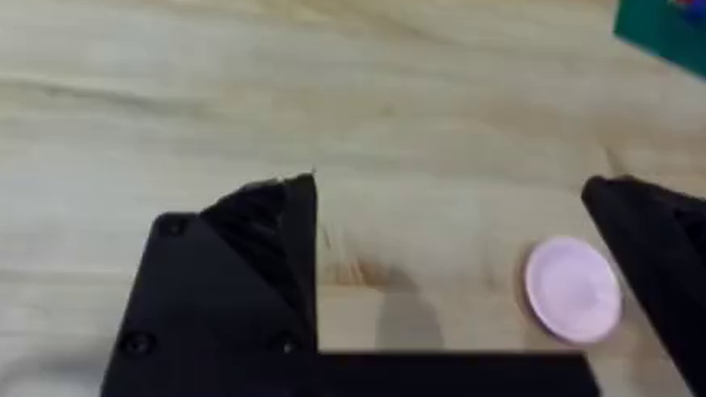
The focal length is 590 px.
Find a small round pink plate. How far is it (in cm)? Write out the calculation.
Position in the image: (572, 288)
Edge pixels: (533, 250), (611, 328)
Size in pixels = sqrt((611 - 533)**2 + (328 - 250)**2) = 110 px
Real size ~ 8.1 cm
Depth = focal length * real size / size in pixels = 590 * 8.1 / 110 = 43.4 cm
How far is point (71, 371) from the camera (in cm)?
36.2
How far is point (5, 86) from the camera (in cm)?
42.2
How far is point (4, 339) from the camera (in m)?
0.360
